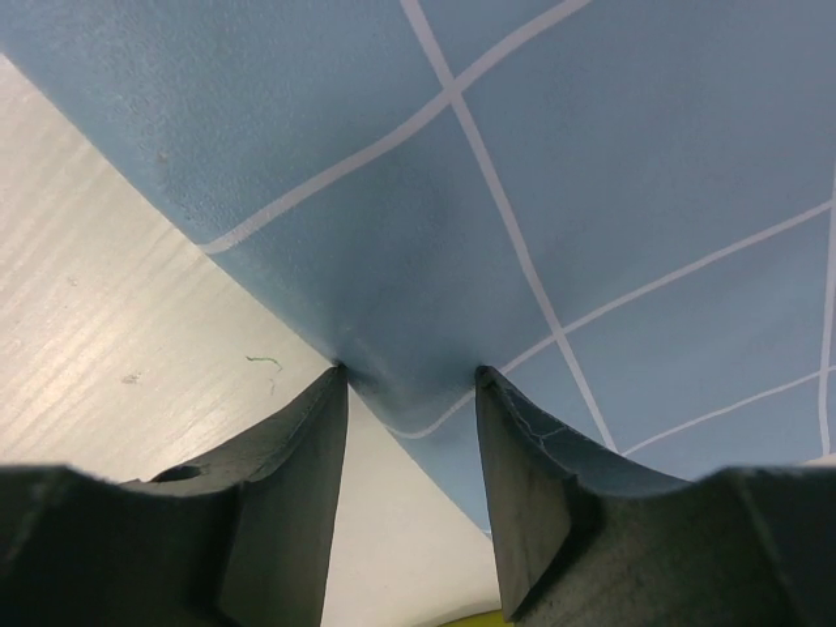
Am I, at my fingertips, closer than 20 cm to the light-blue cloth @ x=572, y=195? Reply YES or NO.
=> YES
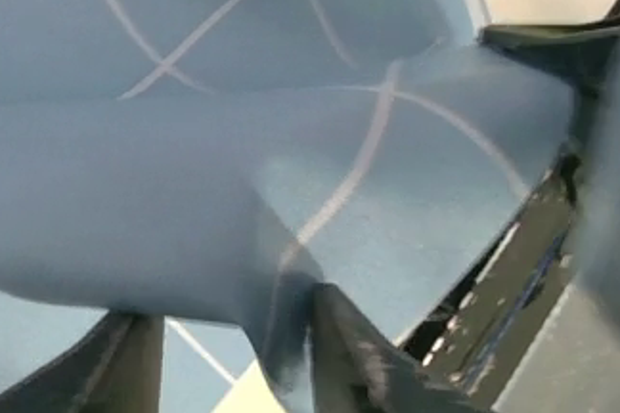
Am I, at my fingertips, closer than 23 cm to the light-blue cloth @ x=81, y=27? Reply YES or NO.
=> YES
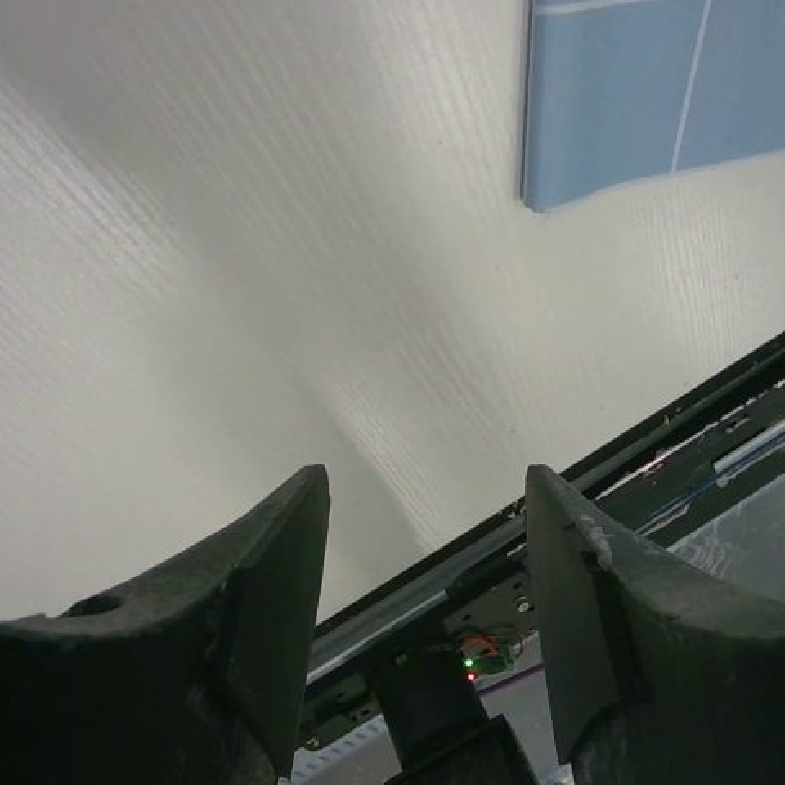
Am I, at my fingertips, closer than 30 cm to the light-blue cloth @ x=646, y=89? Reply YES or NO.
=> YES
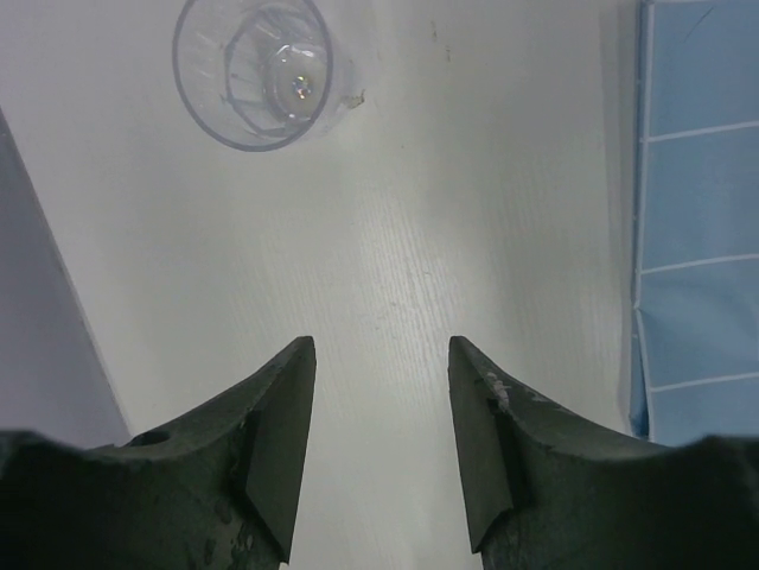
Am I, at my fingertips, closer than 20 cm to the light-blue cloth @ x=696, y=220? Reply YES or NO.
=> NO
